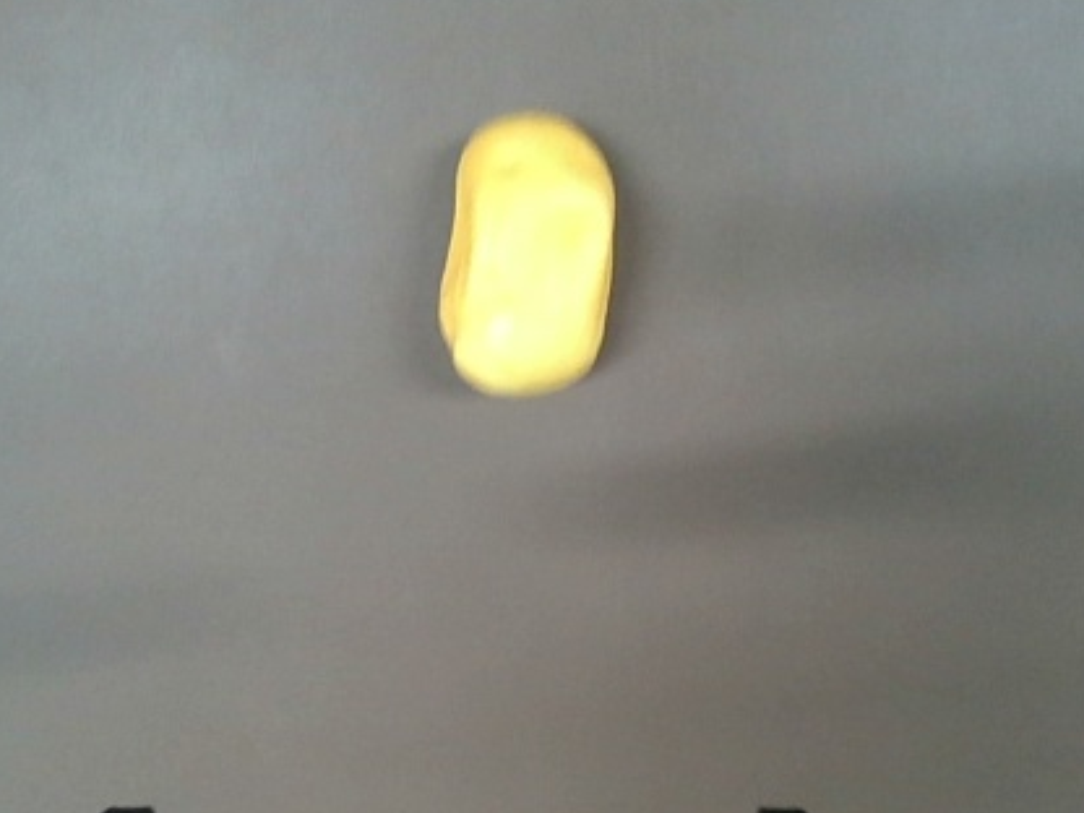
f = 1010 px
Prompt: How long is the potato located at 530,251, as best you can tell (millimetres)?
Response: 92 millimetres

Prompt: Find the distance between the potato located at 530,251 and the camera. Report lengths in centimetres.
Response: 32.3 centimetres

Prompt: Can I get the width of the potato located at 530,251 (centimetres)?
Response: 5.5 centimetres

